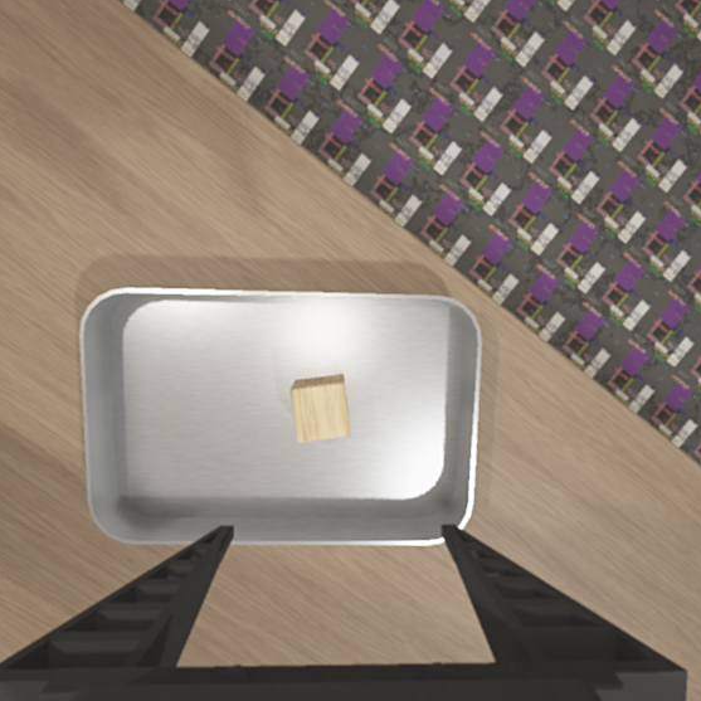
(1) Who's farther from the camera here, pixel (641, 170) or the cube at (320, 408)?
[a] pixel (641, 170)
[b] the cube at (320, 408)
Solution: [a]
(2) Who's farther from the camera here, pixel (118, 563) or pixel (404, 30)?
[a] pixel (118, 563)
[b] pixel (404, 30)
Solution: [b]
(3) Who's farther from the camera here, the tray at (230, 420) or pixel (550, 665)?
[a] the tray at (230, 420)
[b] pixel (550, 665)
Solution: [a]
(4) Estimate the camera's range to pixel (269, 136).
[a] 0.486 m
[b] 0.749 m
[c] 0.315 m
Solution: [c]
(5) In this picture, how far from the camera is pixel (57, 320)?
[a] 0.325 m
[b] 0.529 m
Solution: [a]
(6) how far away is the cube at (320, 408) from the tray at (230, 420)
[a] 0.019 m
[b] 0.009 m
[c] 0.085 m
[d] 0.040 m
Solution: [c]
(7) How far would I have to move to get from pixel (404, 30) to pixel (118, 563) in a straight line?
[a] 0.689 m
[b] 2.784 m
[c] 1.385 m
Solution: [c]
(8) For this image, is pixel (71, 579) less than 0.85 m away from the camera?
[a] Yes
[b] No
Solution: [a]
